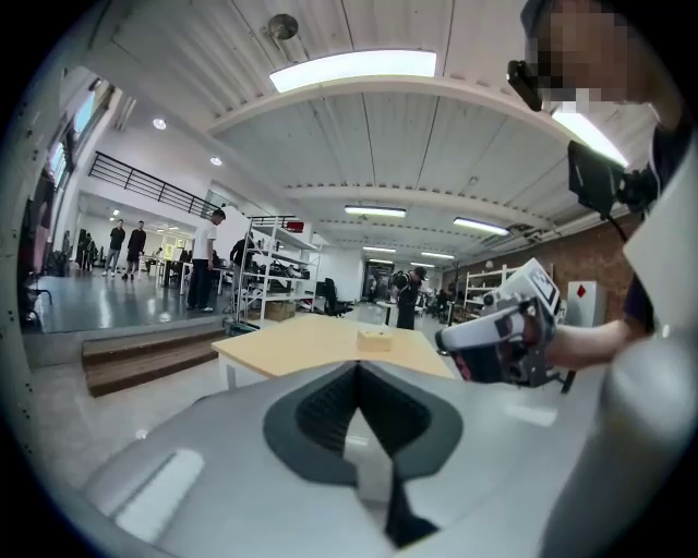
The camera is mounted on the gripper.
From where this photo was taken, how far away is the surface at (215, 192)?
589 cm

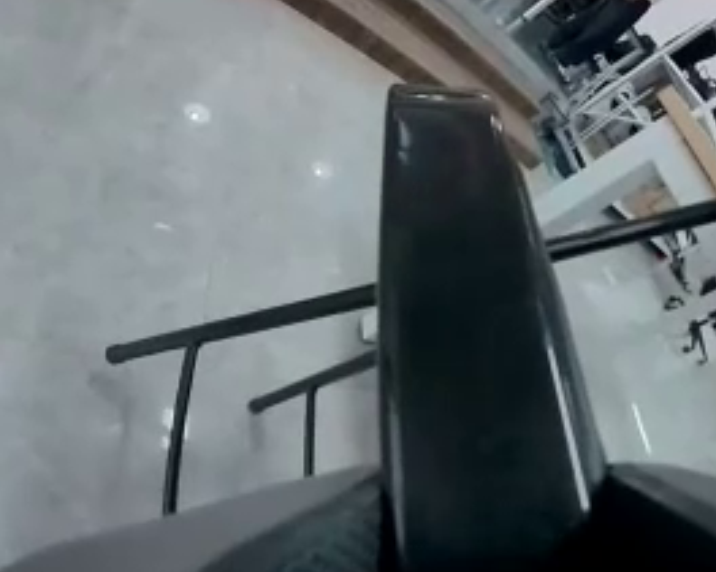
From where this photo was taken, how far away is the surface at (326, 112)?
118 cm

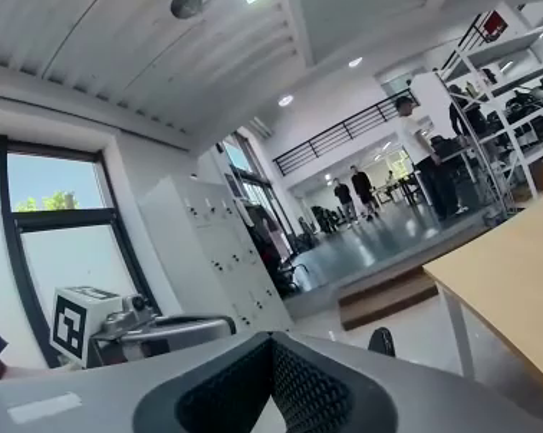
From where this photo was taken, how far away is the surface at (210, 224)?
171 cm

